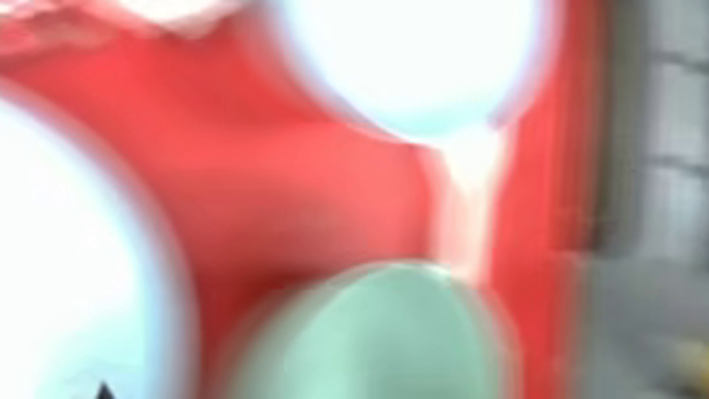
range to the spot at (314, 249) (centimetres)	35
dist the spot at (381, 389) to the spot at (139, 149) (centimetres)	14
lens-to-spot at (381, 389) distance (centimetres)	36
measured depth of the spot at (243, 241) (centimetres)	33
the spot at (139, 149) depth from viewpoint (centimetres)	31
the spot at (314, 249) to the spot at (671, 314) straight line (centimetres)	19
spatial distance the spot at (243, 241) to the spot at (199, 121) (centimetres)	5
